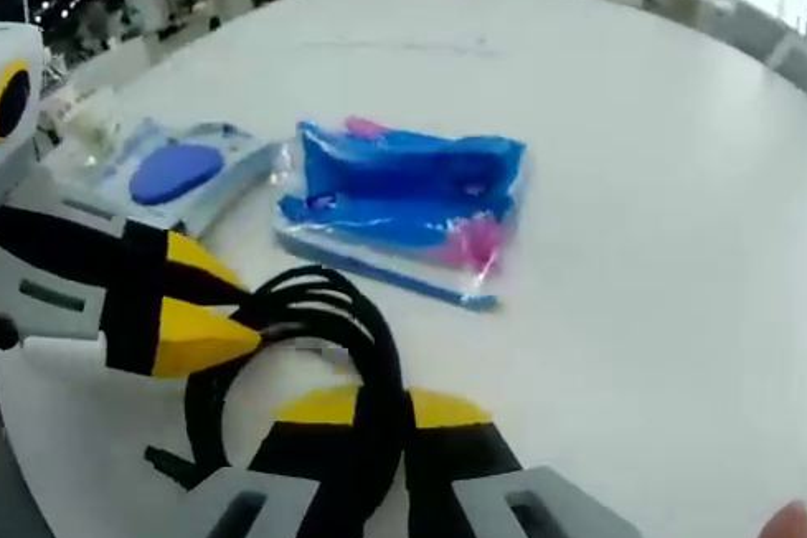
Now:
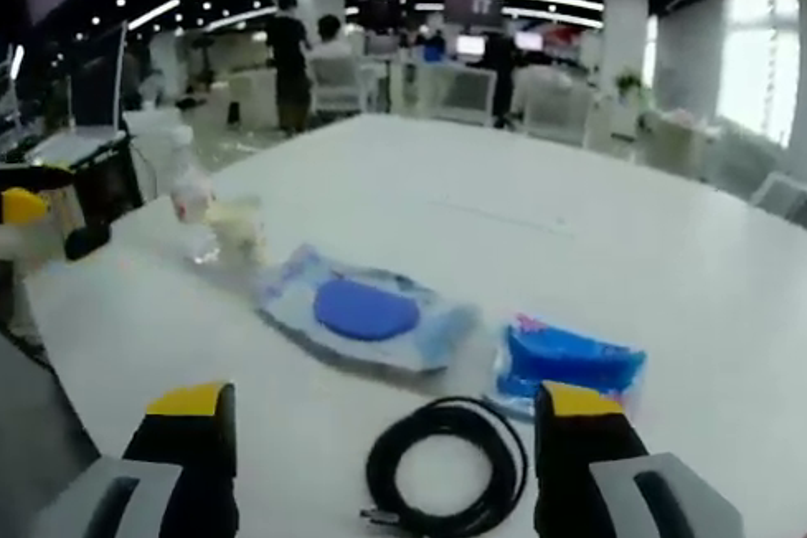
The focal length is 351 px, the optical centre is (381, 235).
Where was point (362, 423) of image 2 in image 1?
hidden
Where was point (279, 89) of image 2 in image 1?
out of view
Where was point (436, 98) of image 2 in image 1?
out of view
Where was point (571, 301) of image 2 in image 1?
[452, 124]
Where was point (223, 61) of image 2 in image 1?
out of view
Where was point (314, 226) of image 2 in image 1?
[186, 101]
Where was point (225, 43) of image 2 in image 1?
out of view
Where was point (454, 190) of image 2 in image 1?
[355, 31]
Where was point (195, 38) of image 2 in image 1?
out of view
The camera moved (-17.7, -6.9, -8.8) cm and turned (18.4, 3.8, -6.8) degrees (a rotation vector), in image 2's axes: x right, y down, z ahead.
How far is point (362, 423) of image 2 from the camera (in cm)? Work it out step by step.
Same point in image 1: hidden, so can't triangulate
Depth ≈ 24.0 cm
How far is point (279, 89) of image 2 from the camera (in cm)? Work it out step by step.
Same point in image 1: out of view, so can't triangulate
Depth ≈ 354.6 cm
